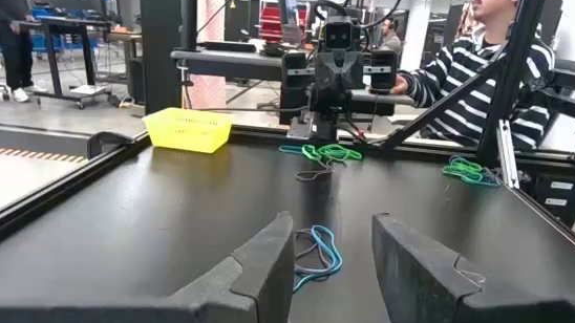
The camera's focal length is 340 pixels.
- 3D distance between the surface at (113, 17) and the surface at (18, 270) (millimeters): 4035
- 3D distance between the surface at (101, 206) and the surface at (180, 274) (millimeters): 196
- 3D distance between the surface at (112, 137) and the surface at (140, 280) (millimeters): 379
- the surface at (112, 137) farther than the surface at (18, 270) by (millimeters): 291
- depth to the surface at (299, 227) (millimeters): 451
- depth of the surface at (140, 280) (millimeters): 339
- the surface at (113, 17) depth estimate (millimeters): 3688
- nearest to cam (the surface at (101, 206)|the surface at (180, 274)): surface at (180, 274)
